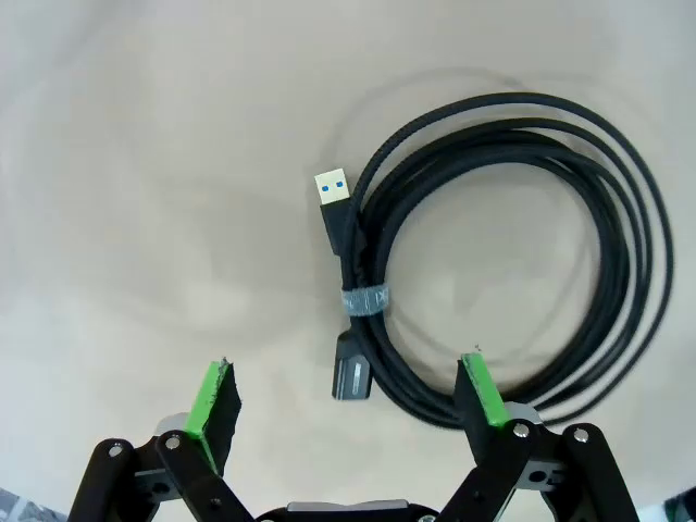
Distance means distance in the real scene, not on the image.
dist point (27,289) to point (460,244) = 10 in
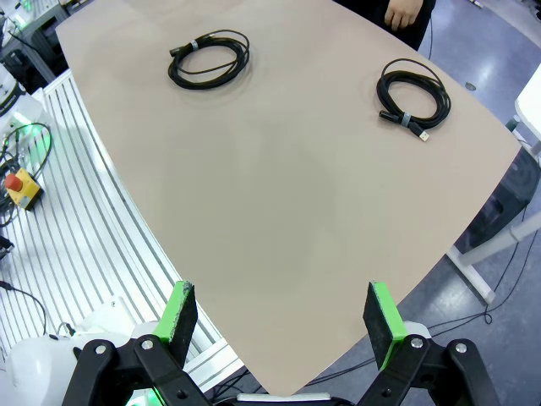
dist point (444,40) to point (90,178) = 94 in
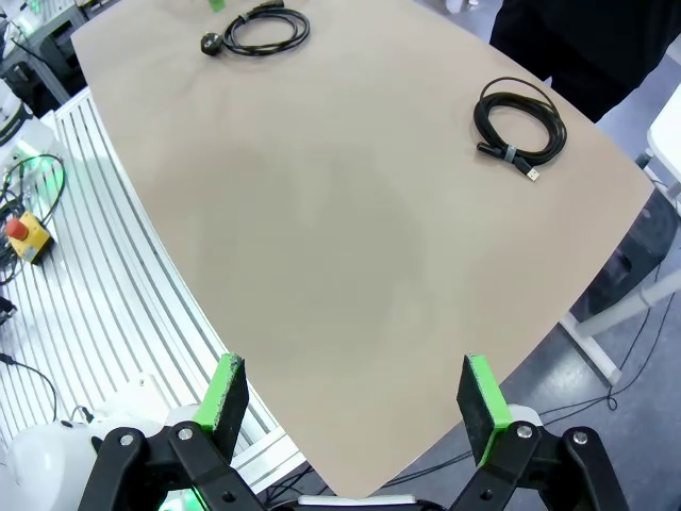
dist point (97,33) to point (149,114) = 18 in
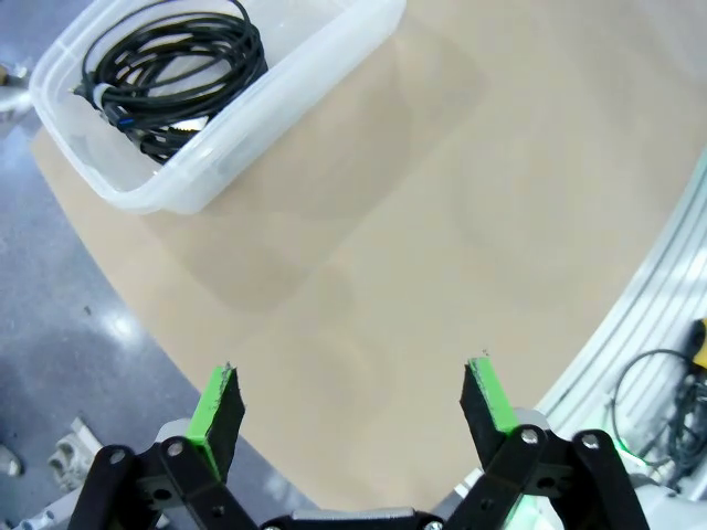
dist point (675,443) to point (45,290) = 74 in
